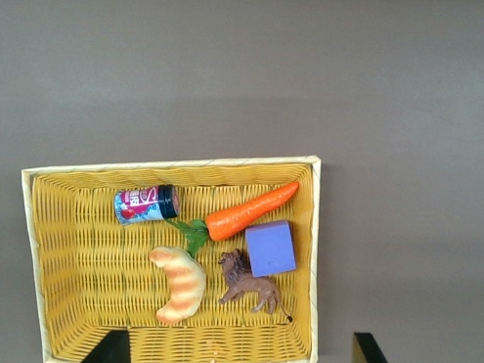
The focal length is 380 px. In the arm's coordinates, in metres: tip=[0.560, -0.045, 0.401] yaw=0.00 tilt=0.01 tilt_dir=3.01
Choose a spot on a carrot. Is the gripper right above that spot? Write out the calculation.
Carrot: at (227, 221)
Spot straight below the gripper: (263, 216)
Error right in the image ≈ -0.048 m
Error up in the image ≈ -0.005 m
Image right, in the arm's axes = (cos(yaw), sin(yaw)) = (cos(0.00), sin(0.00)) = (1.000, 0.000)
Image up, in the arm's axes = (-sin(yaw), cos(yaw)) = (0.000, 1.000)
Move = error right * image right + error up * image up = -0.048 * (1.000, 0.000) + (-0.005) * (0.000, 1.000) = (-0.048, -0.005) m
Target = tip + move = (0.560, -0.045) + (-0.048, -0.005) = (0.512, -0.050) m
Distance to move = sqrt((-0.048)^2 + (-0.005)^2) = 0.048 m
Lined up (within 0.02 m)? 0.048 >= 0.02, so no
